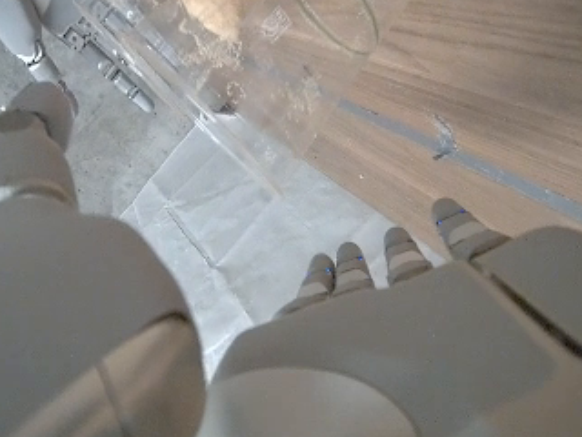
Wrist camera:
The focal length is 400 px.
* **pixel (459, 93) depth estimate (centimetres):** 24.7
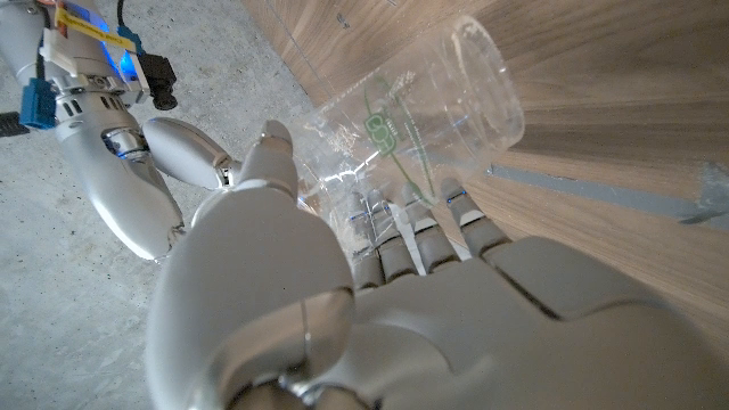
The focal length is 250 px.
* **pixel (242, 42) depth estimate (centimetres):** 70.2
